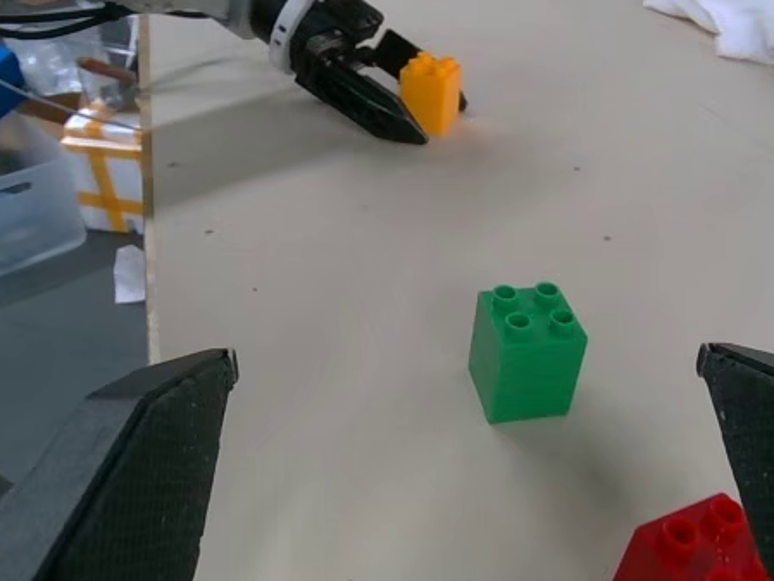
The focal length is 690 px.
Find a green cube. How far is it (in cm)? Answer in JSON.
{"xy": [528, 333], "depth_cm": 22.9}
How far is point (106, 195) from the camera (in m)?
1.397
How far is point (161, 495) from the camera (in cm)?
7.5
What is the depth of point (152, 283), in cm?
29.6
